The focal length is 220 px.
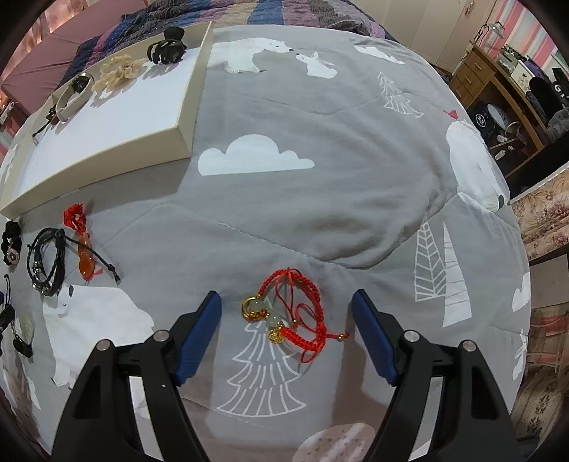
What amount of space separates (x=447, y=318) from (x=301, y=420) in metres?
0.126

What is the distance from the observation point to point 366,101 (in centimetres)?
17.2

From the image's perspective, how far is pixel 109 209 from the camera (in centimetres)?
13.0

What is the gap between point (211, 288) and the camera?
12.1cm

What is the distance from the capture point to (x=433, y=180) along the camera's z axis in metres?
0.152

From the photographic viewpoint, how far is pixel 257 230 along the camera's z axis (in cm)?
13.3

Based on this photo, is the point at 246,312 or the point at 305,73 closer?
the point at 246,312

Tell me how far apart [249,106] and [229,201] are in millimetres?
92

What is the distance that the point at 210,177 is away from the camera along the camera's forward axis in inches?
5.59

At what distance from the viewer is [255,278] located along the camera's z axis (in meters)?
0.125

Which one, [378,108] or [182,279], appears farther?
[378,108]

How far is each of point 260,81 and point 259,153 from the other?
92 mm

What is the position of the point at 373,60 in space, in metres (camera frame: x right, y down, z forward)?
(0.116, -0.227, 0.204)

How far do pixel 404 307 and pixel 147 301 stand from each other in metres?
0.168

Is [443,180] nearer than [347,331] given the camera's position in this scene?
No

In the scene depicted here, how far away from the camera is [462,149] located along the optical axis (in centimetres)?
16.8

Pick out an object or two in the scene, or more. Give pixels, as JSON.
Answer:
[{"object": "red braided bracelet", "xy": [297, 316]}]

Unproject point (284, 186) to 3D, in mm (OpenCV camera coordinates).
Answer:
(-1, -31, 143)
